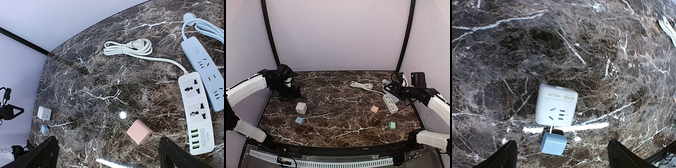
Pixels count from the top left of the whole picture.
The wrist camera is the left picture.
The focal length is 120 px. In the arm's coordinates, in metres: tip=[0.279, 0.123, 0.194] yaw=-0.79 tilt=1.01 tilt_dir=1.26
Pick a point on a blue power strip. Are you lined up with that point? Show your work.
Blue power strip: pixel (209, 78)
Spot straight below the gripper: (160, 134)
Gap right in the image ≈ 0.127 m
Gap up in the image ≈ 0.091 m
Image right, in the arm's axes = (cos(yaw), sin(yaw)) = (cos(-0.79), sin(-0.79)) = (0.704, -0.710)
Image up, in the arm's axes = (-sin(yaw), cos(yaw)) = (0.710, 0.704)
Move = gap right · image right + gap up · image up = 0.127 · (0.704, -0.710) + 0.091 · (0.710, 0.704) = (0.154, -0.026) m
Target = tip + move = (0.279, 0.123) + (0.154, -0.026) = (0.433, 0.097) m
Distance to move = √(0.154² + (-0.026)²) = 0.156 m
Lined up (within 0.02 m)? 0.156 ≥ 0.02, so no
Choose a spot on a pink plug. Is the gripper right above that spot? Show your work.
Pink plug: pixel (139, 131)
Spot straight below the gripper: (160, 134)
Gap right in the image ≈ -0.040 m
Gap up in the image ≈ 0.011 m
Image right, in the arm's axes = (cos(yaw), sin(yaw)) = (cos(-0.79), sin(-0.79)) = (0.704, -0.710)
Image up, in the arm's axes = (-sin(yaw), cos(yaw)) = (0.710, 0.704)
Move = gap right · image right + gap up · image up = -0.040 · (0.704, -0.710) + 0.011 · (0.710, 0.704) = (-0.020, 0.036) m
Target = tip + move = (0.279, 0.123) + (-0.020, 0.036) = (0.259, 0.159) m
Distance to move = √((-0.020)² + 0.036²) = 0.041 m
Lined up (within 0.02 m)? 0.041 ≥ 0.02, so no
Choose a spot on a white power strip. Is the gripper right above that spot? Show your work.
White power strip: pixel (195, 116)
Spot straight below the gripper: (160, 134)
Gap right in the image ≈ 0.080 m
Gap up in the image ≈ 0.024 m
Image right, in the arm's axes = (cos(yaw), sin(yaw)) = (cos(-0.79), sin(-0.79)) = (0.704, -0.710)
Image up, in the arm's axes = (-sin(yaw), cos(yaw)) = (0.710, 0.704)
Move = gap right · image right + gap up · image up = 0.080 · (0.704, -0.710) + 0.024 · (0.710, 0.704) = (0.073, -0.040) m
Target = tip + move = (0.279, 0.123) + (0.073, -0.040) = (0.352, 0.083) m
Distance to move = √(0.073² + (-0.040)²) = 0.083 m
Lined up (within 0.02 m)? 0.083 ≥ 0.02, so no
